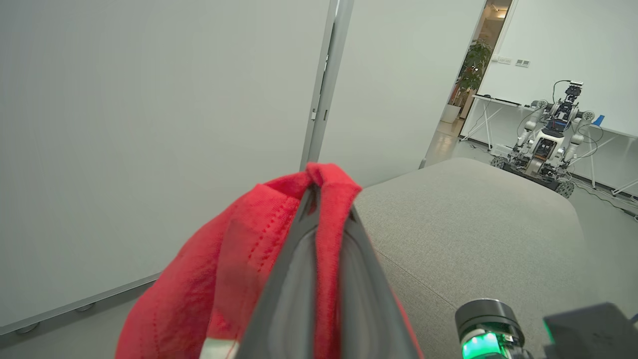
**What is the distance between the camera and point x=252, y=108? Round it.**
I'd say 58 centimetres.

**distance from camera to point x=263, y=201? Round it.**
Close to 9 centimetres.

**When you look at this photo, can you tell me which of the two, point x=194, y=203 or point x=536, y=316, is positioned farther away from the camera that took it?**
It's point x=194, y=203.

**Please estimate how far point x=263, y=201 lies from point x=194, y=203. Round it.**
About 57 centimetres, straight-line.

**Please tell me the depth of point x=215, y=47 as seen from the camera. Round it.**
Approximately 47 centimetres.

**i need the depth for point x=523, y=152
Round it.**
Close to 209 centimetres.

